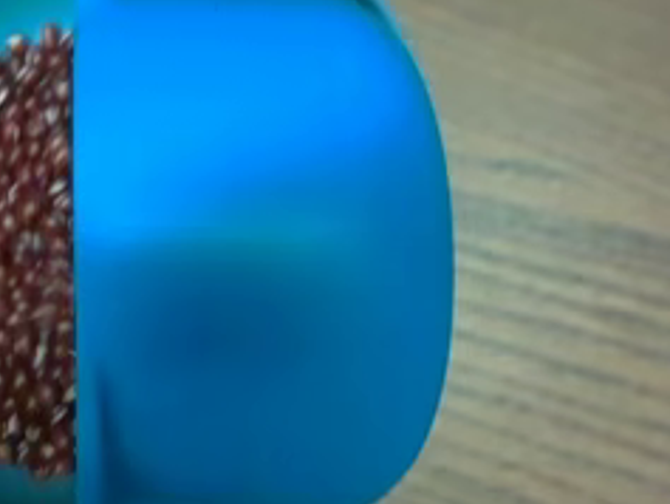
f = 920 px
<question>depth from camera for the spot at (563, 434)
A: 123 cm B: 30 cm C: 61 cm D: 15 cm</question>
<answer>B</answer>
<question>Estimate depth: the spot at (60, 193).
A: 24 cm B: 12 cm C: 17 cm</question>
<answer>A</answer>
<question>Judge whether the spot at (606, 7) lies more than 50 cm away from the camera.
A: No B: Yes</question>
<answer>A</answer>
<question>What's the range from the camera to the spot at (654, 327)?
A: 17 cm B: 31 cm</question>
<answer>B</answer>
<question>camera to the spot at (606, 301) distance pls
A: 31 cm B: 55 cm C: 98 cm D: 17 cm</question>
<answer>A</answer>
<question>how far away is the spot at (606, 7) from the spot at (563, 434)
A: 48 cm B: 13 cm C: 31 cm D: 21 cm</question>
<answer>B</answer>
